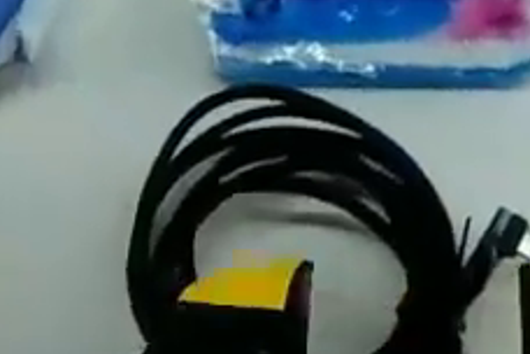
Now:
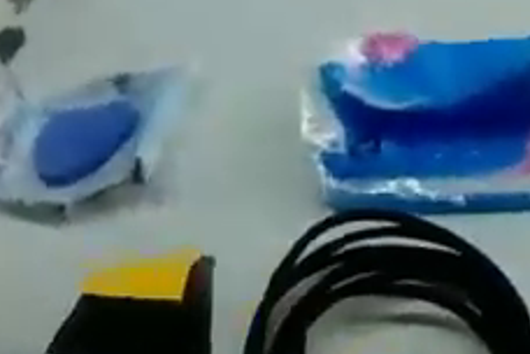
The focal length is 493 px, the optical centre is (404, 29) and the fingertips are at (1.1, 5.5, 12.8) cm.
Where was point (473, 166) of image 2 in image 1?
[388, 28]
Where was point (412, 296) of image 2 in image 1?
[312, 195]
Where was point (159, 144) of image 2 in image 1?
[45, 15]
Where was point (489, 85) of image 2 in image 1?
out of view
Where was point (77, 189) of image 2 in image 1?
out of view
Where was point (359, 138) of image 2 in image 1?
out of view
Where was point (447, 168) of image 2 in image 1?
[358, 31]
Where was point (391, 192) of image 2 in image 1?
[289, 60]
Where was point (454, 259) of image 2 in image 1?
[362, 149]
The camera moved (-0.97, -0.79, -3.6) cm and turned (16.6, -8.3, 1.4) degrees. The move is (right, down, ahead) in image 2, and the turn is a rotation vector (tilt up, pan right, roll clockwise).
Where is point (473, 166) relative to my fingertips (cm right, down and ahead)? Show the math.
Same point in image 1: (388, 28)
Lens distortion: too large to triangulate
Depth ≈ 21.1 cm
Right of the camera = (x - centre x) × depth / focal length = (473 - 404) × 21.1 / 493 = 3.0 cm
Down from the camera = (y - centre y) × depth / focal length = (166 - 29) × 21.1 / 493 = 5.9 cm
Offset = (right, down, depth) - fingertips = (3.0, 5.9, 21.1) - (1.1, 5.5, 12.8) = (1.9, 0.4, 8.3) cm
Between the fingers? no
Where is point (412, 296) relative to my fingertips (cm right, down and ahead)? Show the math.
Same point in image 1: (312, 195)
Lens distortion: too large to triangulate
Depth ≈ 16.4 cm
Right of the camera ≈ 0.3 cm
Down from the camera ≈ 9.9 cm
Offset = (right, down, depth) - fingertips = (0.3, 9.9, 16.4) - (1.1, 5.5, 12.8) = (-0.8, 4.4, 3.6) cm
Between the fingers? no
